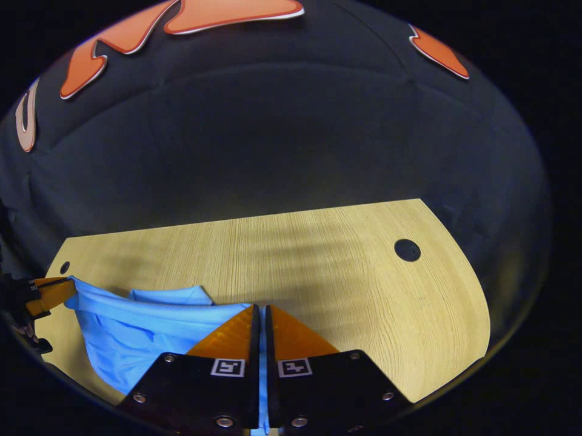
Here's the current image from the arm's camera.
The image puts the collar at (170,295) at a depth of 221 millimeters.
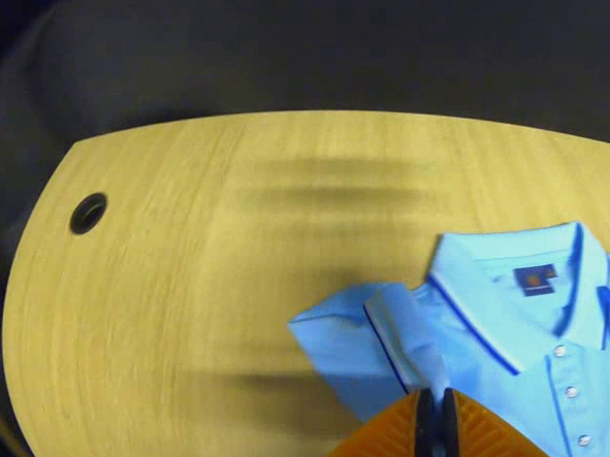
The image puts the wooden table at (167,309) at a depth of 248 millimeters.
